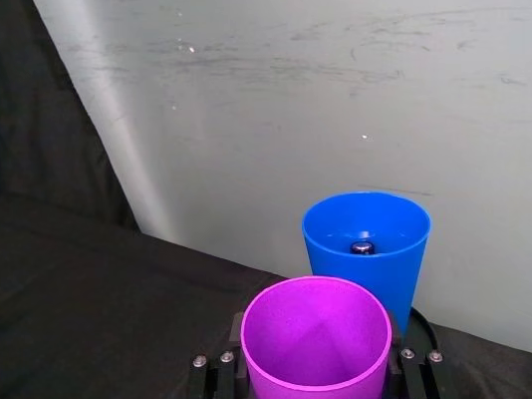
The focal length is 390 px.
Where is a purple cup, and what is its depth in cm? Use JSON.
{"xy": [316, 332], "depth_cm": 14.5}
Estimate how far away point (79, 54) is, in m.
0.845
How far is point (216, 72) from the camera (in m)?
0.693
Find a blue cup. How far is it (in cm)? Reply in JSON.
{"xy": [384, 219], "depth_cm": 23.8}
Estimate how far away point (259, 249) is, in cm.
90.2
